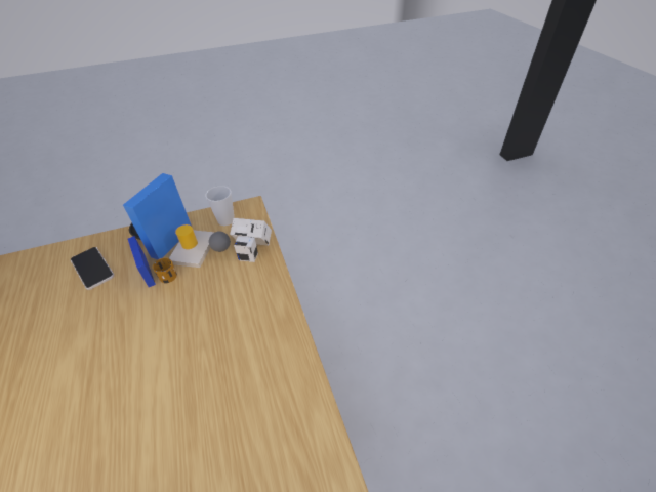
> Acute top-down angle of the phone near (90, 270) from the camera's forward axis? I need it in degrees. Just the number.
40
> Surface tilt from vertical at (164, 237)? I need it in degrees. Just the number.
0
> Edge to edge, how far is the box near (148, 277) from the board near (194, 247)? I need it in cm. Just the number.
4.8
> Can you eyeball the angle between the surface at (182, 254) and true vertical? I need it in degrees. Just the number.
89
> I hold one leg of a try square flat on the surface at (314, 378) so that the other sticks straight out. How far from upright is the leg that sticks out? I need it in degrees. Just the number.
0
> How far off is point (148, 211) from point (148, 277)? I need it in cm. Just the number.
16.3
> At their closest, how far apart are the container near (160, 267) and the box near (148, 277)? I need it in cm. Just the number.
1.1
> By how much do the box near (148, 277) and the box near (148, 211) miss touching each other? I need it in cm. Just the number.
1.1
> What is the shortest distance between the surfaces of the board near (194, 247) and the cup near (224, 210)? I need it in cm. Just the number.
4.3
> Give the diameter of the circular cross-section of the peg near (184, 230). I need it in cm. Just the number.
4.4
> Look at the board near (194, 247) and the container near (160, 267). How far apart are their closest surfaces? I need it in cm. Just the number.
1.8
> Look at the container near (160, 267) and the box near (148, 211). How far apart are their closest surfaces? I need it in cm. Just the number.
4.5
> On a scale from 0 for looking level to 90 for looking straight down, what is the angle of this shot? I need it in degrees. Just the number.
46
